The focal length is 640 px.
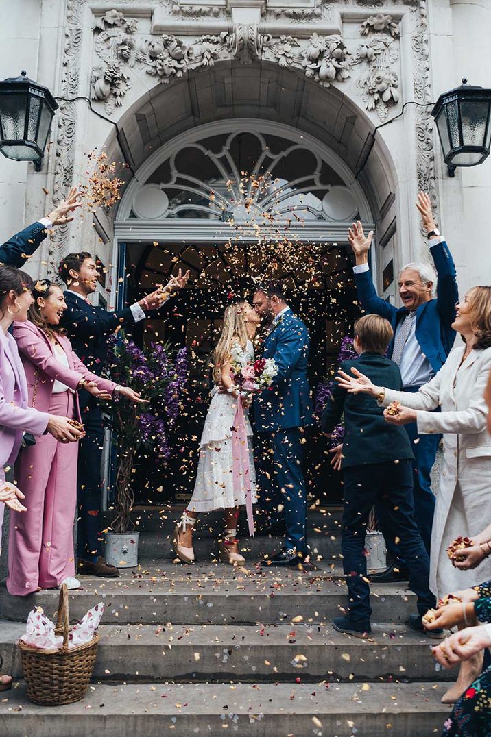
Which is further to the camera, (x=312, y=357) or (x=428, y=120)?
(x=312, y=357)

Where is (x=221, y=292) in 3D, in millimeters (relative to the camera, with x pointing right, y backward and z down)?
(-340, -8922, -1059)

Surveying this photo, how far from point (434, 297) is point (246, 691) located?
3532 mm

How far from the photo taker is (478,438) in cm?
325

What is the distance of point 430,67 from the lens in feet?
19.9

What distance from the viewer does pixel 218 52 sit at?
20.4ft

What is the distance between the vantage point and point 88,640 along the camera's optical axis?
328 centimetres

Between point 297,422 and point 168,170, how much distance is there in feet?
11.6

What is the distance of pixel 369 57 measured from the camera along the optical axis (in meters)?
6.18

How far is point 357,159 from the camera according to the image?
6.73 m

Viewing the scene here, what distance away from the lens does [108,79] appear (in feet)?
19.8

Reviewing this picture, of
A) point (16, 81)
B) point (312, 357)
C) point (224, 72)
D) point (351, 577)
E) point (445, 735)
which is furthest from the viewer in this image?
point (312, 357)

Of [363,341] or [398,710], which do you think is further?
[363,341]

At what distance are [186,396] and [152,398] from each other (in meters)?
2.76

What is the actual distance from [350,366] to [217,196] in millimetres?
3733

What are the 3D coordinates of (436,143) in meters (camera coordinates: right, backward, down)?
(1.77, -5.92, -2.09)

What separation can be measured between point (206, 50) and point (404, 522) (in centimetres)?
484

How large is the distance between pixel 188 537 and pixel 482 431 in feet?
8.94

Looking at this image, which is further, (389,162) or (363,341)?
(389,162)

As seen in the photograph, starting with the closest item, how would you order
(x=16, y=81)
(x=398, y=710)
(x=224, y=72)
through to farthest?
(x=398, y=710) < (x=16, y=81) < (x=224, y=72)

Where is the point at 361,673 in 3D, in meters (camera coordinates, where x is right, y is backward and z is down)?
(0.64, -3.53, 1.69)

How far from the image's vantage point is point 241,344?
5508 mm

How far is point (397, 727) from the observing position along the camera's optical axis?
10.1 feet
